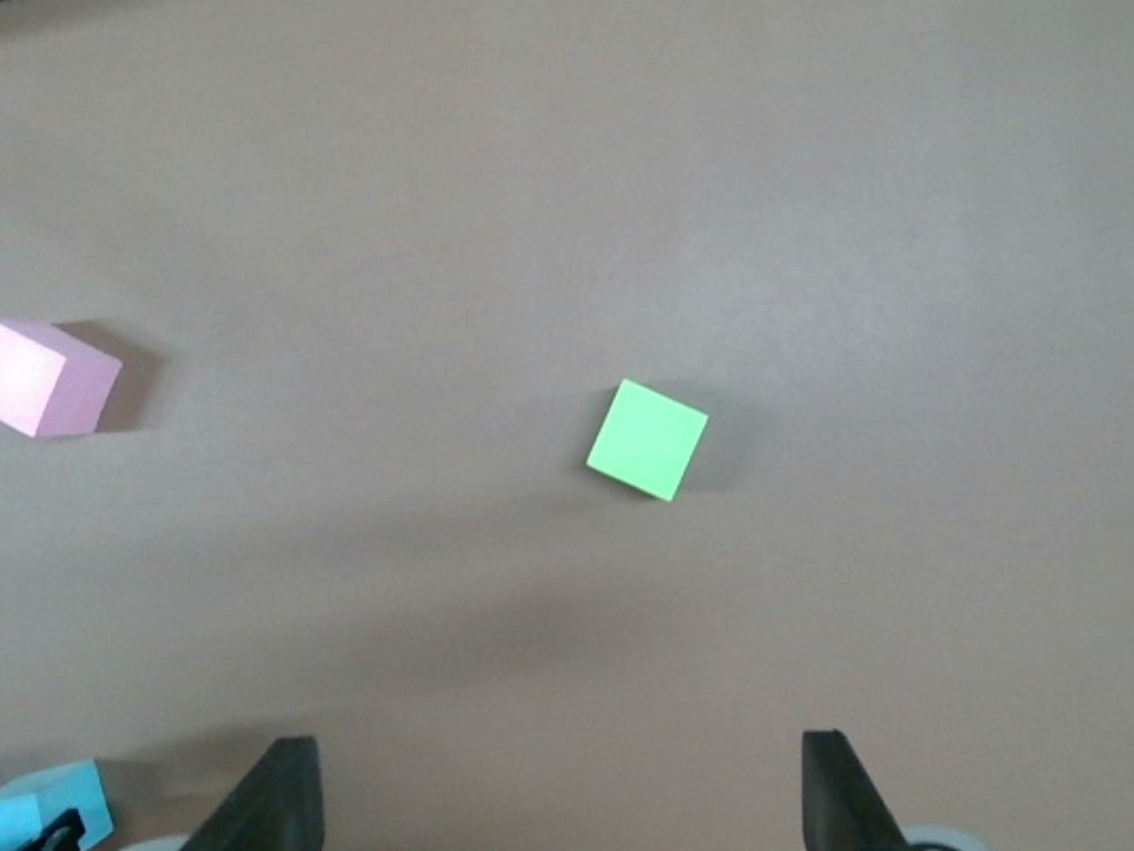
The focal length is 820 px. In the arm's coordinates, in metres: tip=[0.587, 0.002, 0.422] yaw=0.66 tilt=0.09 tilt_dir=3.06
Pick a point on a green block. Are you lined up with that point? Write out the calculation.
Green block: at (648, 437)
Where the gripper would land: (639, 497)
Error right in the image ≈ 0.009 m
Error up in the image ≈ 0.045 m
Image right, in the arm's axes = (cos(yaw), sin(yaw)) = (cos(0.66), sin(0.66)) = (0.790, 0.613)
Image up, in the arm's axes = (-sin(yaw), cos(yaw)) = (-0.613, 0.790)
Move = error right * image right + error up * image up = 0.009 * (0.790, 0.613) + 0.045 * (-0.613, 0.790) = (-0.020, 0.041) m
Goal = tip + move = (0.587, 0.002) + (-0.020, 0.041) = (0.567, 0.043) m
Distance to move = sqrt((-0.020)^2 + 0.041^2) = 0.046 m
Lined up (within 0.02 m)? 0.046 >= 0.02, so no
